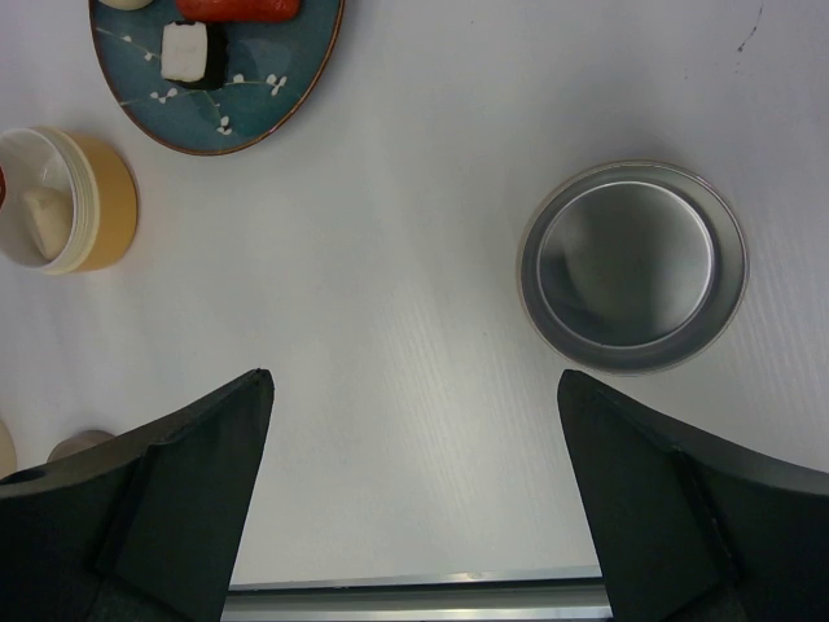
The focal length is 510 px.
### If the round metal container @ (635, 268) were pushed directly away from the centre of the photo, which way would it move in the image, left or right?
right

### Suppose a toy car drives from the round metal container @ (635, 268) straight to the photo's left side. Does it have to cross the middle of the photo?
yes

